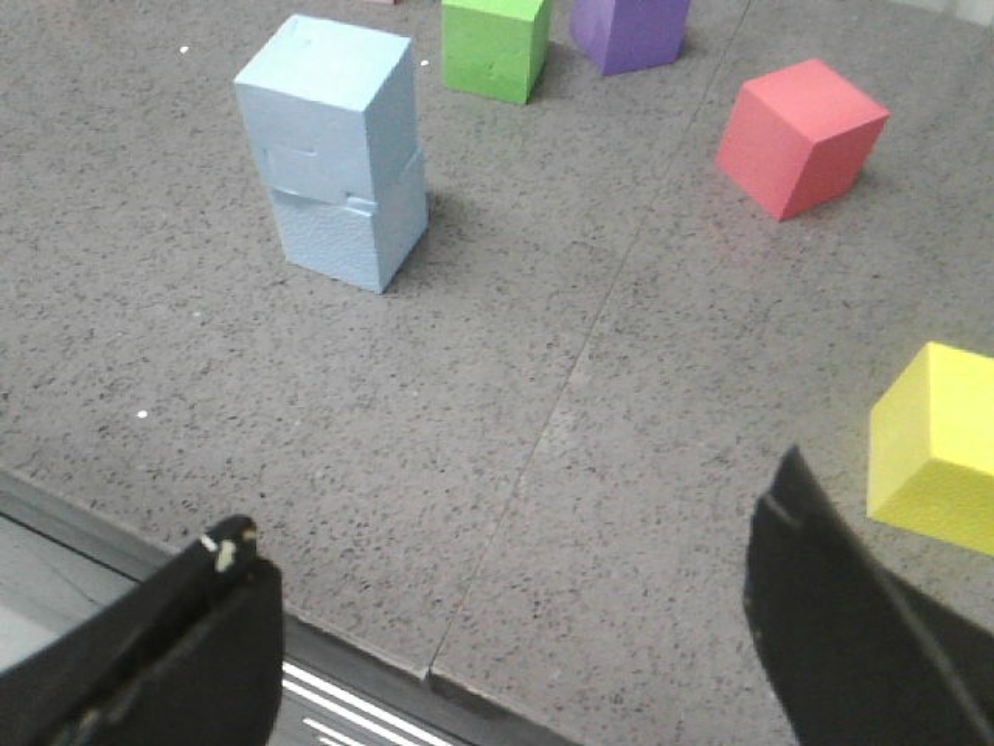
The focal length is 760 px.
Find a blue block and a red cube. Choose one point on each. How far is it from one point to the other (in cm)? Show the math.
Blue block: pixel (357, 241), depth ≈ 39.2 cm
Red cube: pixel (802, 132), depth ≈ 42.8 cm
Difference across the image ≈ 25.0 cm
Depth difference = 42.8 − 39.2 = 3.6 cm
Straight-line distance = √(difference across the image² + depth difference²) = √(25.0² + 3.6²) = 25.3 cm
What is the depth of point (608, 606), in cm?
32.4
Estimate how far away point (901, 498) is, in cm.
33.4
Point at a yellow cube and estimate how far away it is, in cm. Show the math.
Location: (934, 418)
Opposite edges: (930, 342), (930, 535)
Apparent span = 535 − 342 = 193 px
True span ≈ 8.6 cm
Distance = focal length × true span / apparent span = 760 × 8.6 / 193 = 33.9 cm
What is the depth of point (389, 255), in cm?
41.0
